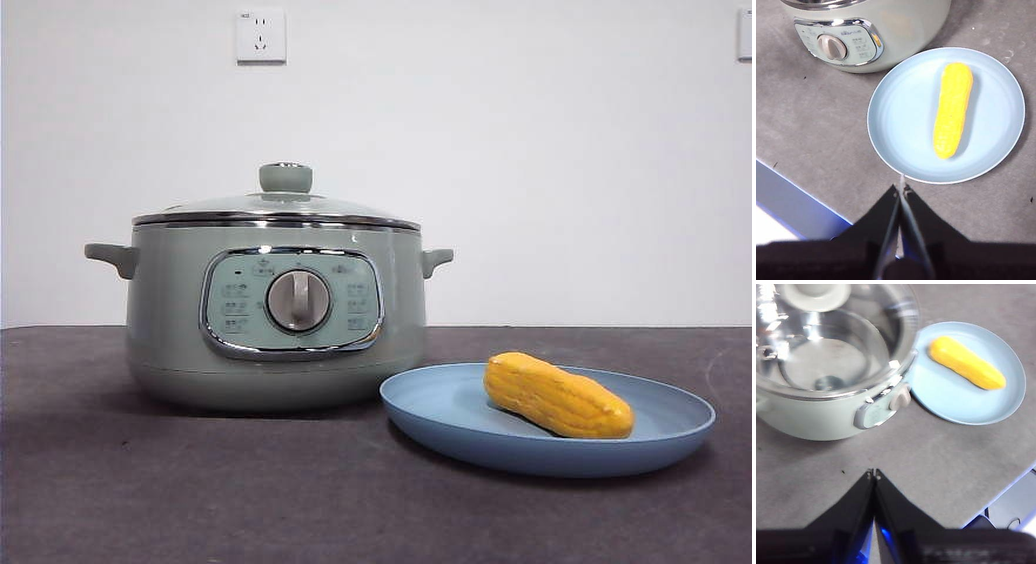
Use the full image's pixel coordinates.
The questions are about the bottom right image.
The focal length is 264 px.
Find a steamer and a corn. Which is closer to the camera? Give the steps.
Steamer: at (823, 415), depth ≈ 29.3 cm
Corn: at (967, 363), depth ≈ 42.4 cm
Comparison: 29.3 < 42.4
Answer: steamer
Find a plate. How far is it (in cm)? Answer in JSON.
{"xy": [956, 401], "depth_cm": 42.9}
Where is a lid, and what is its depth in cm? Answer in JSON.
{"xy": [814, 339], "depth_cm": 41.2}
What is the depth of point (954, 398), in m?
0.431
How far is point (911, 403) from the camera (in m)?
0.427
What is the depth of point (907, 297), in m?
0.340
